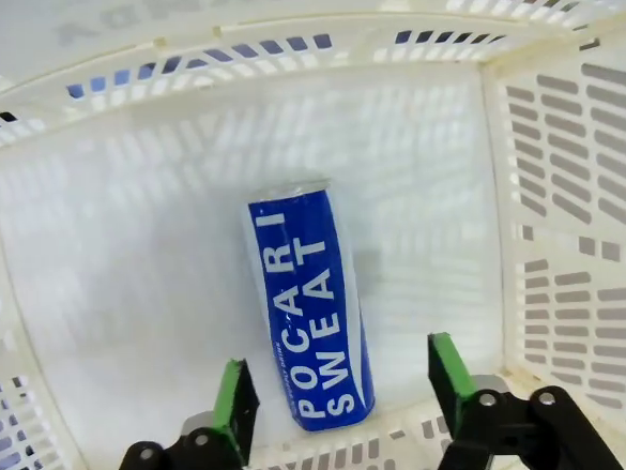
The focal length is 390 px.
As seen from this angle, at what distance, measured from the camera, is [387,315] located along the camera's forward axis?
24.6 cm

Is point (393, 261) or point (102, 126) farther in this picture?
point (393, 261)

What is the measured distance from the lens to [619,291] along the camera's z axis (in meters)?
0.154

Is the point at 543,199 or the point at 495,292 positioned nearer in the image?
the point at 543,199

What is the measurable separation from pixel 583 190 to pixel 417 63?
12.7 cm

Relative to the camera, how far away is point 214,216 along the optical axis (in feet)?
0.722

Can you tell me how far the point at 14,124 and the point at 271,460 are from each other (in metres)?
0.254

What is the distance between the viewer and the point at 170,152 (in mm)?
209

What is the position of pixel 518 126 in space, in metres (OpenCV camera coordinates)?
(0.129, -0.070, 0.215)

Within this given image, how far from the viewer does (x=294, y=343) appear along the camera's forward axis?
0.199 m

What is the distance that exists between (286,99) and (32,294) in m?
0.202

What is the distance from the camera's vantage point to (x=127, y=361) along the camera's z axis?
0.719 feet

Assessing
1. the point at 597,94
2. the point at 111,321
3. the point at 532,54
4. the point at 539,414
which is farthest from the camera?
the point at 111,321

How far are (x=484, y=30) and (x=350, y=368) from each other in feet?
0.632

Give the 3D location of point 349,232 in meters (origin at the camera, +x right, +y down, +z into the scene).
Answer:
(0.022, -0.001, 0.237)

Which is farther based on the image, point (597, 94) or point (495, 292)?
point (495, 292)

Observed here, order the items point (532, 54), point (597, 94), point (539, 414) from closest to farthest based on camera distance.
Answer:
point (539, 414)
point (597, 94)
point (532, 54)

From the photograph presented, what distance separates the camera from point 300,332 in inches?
7.76

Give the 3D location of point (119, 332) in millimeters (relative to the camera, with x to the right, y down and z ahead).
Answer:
(-122, 59, 216)

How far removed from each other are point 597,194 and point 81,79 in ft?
0.812

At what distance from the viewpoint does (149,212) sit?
0.211 m

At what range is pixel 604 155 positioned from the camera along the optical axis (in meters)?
0.154

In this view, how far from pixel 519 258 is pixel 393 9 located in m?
0.183
